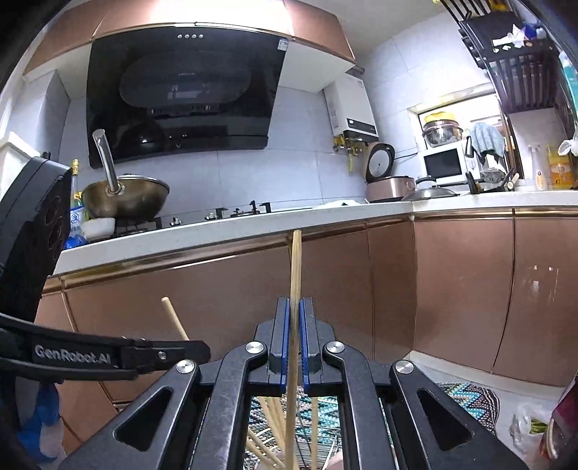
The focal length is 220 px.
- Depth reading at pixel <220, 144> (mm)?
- 945 mm
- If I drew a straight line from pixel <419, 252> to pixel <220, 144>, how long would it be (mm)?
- 1025 mm
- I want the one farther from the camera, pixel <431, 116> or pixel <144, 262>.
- pixel <431, 116>
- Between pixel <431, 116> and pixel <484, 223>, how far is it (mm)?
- 906 mm
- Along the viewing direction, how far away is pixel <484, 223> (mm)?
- 570 mm
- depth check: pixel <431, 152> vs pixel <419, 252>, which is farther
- pixel <431, 152>
